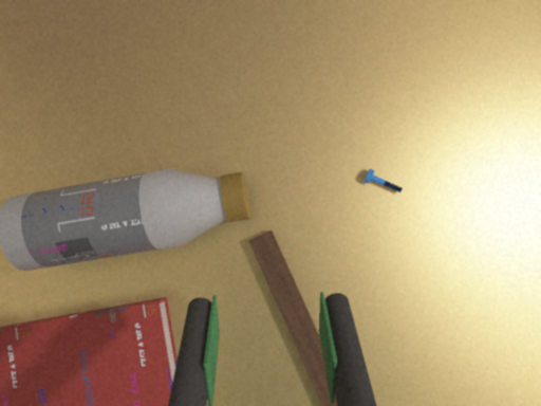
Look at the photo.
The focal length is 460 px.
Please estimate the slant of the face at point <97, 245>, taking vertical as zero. 46°
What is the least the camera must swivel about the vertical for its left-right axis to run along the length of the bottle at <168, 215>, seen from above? 9°
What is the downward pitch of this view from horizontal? 84°
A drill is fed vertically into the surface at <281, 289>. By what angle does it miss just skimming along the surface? 90°
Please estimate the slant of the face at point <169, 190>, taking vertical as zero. 60°
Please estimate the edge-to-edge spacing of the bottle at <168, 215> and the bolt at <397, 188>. 0.075m
